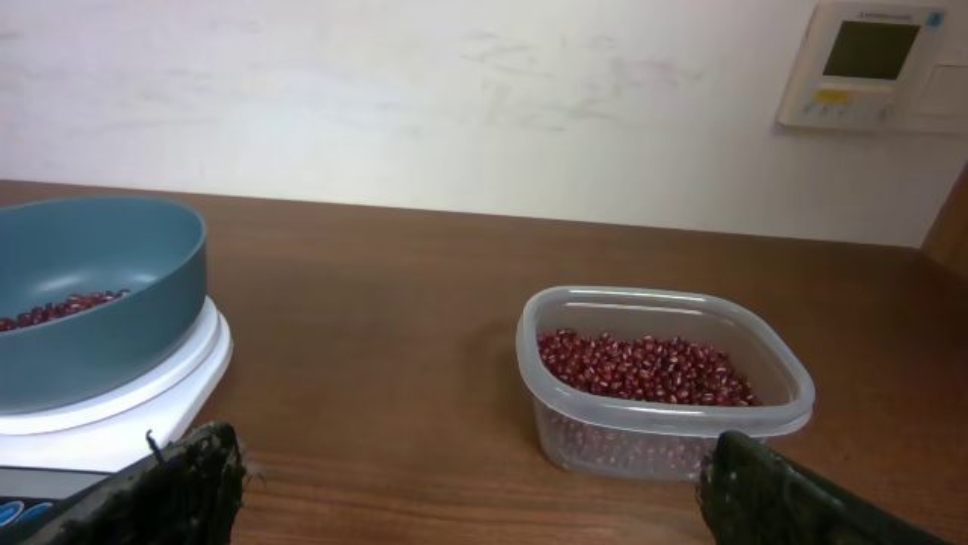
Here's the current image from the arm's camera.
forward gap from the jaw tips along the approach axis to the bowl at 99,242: 25.4 centimeters
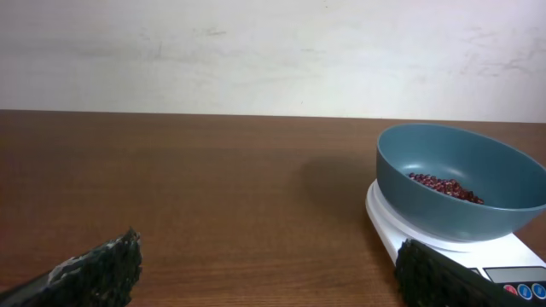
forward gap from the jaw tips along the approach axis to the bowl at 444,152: 26.5 centimeters
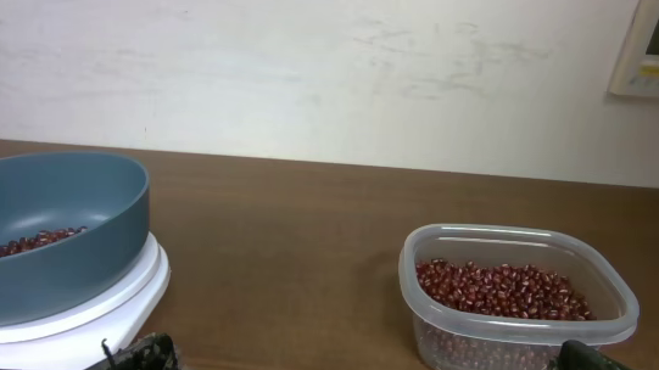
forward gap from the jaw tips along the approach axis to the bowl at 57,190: 25.3 centimeters
